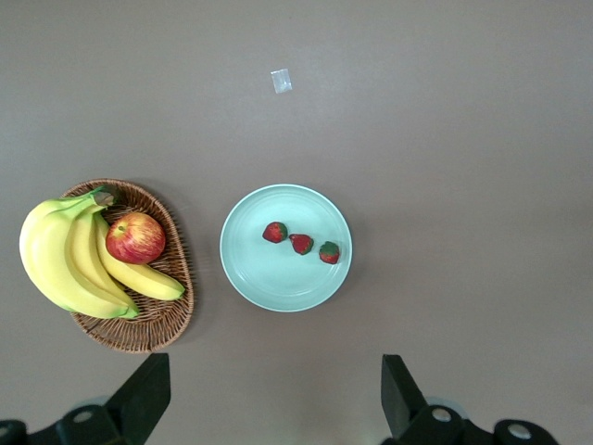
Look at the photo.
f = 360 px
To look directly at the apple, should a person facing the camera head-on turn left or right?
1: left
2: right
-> 2
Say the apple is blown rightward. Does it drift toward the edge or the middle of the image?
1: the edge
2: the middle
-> 2
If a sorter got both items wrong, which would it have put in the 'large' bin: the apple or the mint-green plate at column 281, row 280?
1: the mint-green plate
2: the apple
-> 2
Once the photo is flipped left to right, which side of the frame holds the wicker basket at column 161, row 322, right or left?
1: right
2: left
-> 1
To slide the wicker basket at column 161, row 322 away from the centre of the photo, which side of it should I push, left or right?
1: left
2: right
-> 2
